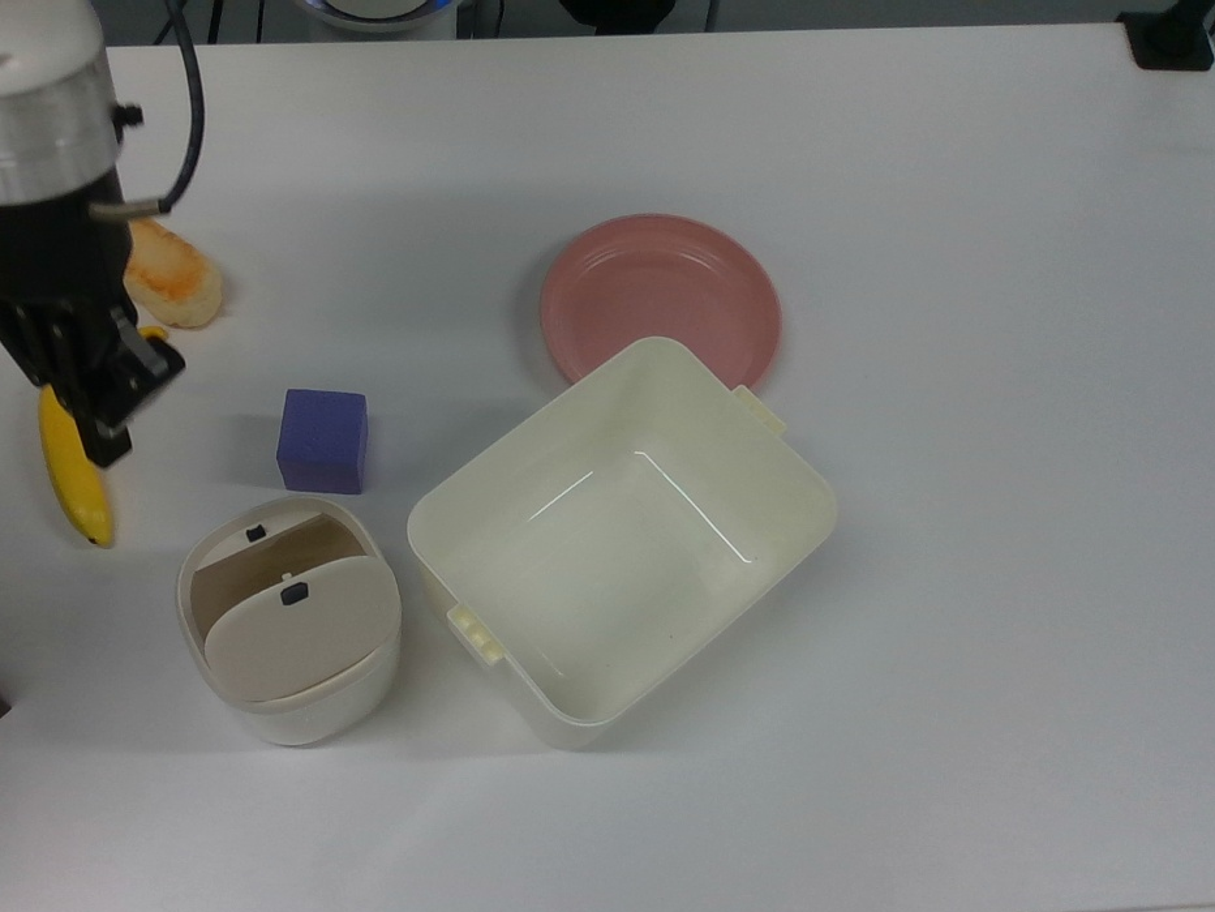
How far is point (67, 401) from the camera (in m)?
0.597
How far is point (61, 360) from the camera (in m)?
0.561
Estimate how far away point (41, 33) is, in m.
0.439
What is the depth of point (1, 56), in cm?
43.4
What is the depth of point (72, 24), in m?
0.450
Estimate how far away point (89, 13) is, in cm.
46.3
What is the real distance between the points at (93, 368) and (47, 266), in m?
0.073
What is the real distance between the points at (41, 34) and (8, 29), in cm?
1.2
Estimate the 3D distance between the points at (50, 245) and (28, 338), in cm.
8.7
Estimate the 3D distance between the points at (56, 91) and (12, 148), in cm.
2.8
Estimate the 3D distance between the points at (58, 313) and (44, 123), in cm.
11.4
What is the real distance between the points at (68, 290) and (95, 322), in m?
0.023
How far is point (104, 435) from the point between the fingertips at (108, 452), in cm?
2.8
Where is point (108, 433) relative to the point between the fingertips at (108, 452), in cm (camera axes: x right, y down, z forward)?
0.9, -0.9, -2.8
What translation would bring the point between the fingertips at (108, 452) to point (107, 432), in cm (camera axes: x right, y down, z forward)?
0.8, -1.0, -2.8
